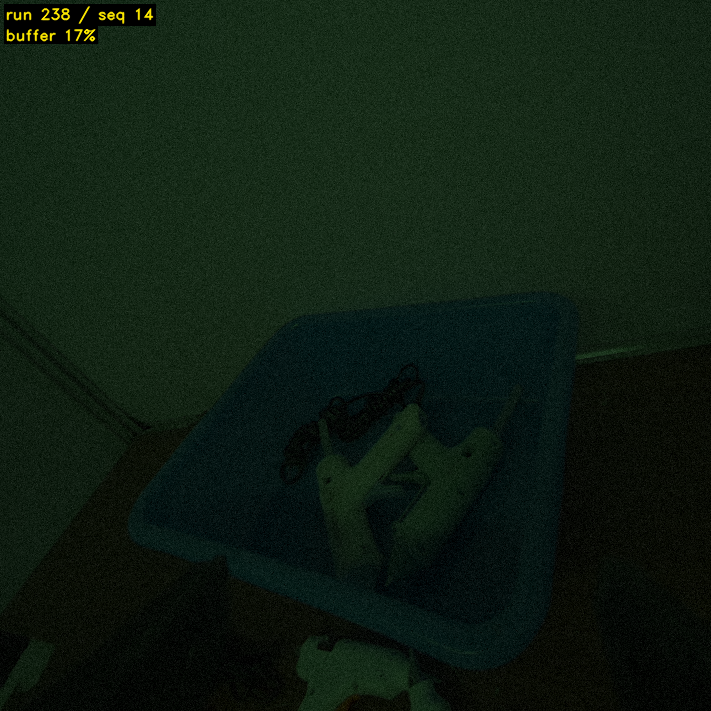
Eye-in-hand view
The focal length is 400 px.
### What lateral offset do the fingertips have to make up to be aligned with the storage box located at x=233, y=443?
left 205 mm

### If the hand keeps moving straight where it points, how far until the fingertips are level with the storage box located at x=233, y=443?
330 mm

